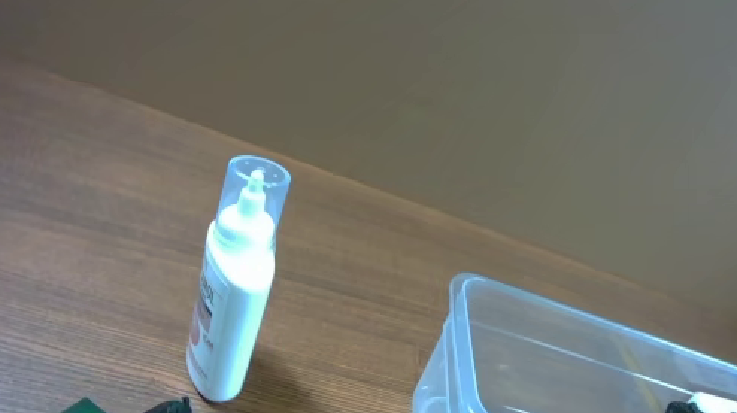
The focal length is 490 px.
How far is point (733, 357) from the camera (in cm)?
63.3
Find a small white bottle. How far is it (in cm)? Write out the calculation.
Location: (240, 237)
Endpoints: (202, 272), (271, 285)
Span in the image = sqrt((271 - 202)**2 + (285 - 272)**2) = 70 px
True span ~ 3.4 cm
Distance from the camera = focal length * true span / span in the image = 490 * 3.4 / 70 = 23.8 cm
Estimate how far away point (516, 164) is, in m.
0.601
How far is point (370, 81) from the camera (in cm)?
54.5
